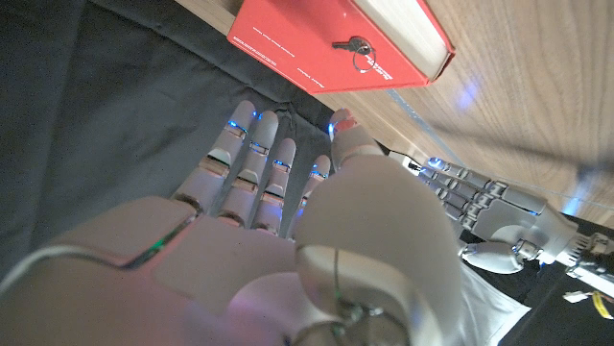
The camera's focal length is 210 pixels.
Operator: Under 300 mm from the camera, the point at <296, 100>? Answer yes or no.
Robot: No
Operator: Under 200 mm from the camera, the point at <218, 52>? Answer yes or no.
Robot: No
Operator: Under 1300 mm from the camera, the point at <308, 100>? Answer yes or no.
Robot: Yes
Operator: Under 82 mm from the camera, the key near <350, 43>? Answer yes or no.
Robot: No
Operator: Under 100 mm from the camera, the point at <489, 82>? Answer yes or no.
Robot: No
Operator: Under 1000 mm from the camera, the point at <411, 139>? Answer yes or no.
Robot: Yes
